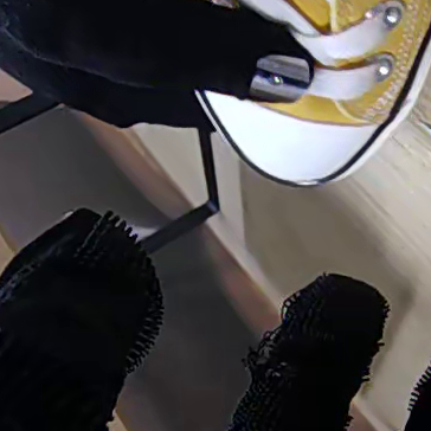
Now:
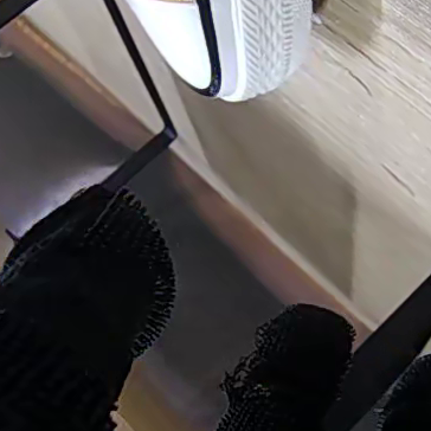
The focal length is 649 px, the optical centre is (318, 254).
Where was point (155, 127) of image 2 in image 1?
[196, 199]
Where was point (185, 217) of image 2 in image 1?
[208, 289]
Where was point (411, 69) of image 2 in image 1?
out of view
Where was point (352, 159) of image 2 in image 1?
[422, 264]
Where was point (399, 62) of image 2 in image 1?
out of view
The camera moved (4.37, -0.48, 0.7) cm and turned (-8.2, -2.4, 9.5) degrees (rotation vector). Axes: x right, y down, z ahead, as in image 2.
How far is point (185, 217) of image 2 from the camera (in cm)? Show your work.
Same point in image 1: (208, 289)
Lens distortion: small
Without the rotation = (208, 289) rotated by (8.2, 2.4, -9.5) degrees = (235, 212)
Parallax in x = 235 - 185 = 50 px
Pixels from centre = 235 - 318 = -83 px
Depth = (focal length × move right - pixels from centre × move ahead) / parallax = (649 × 4.37 - (-83) × 0.7) / 50 = (2836.13 - (-58.1)) / 50 = 2894.23 / 50 = 57.9 cm
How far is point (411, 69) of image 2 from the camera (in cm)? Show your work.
Same point in image 1: out of view, so can't triangulate
Estimated depth ≈ 20.6 cm
